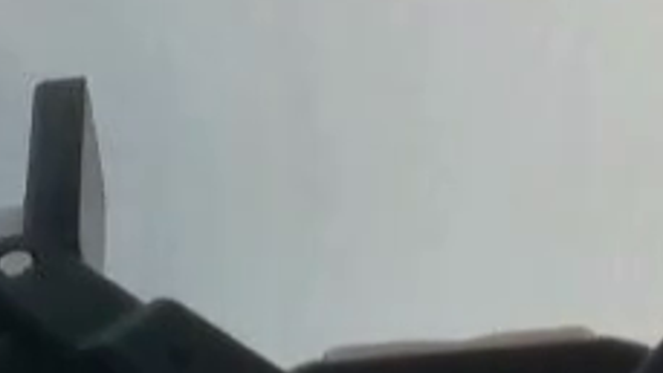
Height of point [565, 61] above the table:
0.0 centimeters
